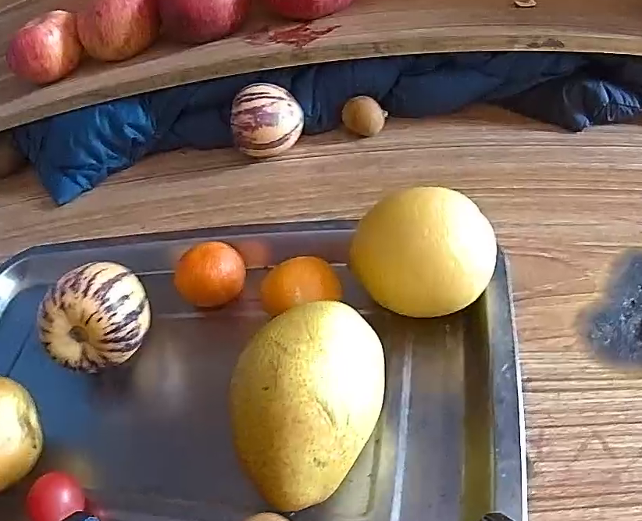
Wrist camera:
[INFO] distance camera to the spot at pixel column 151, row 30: 40.6 cm.
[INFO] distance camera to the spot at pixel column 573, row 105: 35.4 cm.
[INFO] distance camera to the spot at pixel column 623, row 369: 21.8 cm.
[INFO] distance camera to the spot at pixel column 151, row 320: 28.4 cm.
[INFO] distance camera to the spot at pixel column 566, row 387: 21.6 cm.
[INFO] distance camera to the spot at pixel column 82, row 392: 25.6 cm.
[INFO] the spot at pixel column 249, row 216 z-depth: 34.0 cm.
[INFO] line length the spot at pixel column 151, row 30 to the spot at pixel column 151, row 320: 24.4 cm.
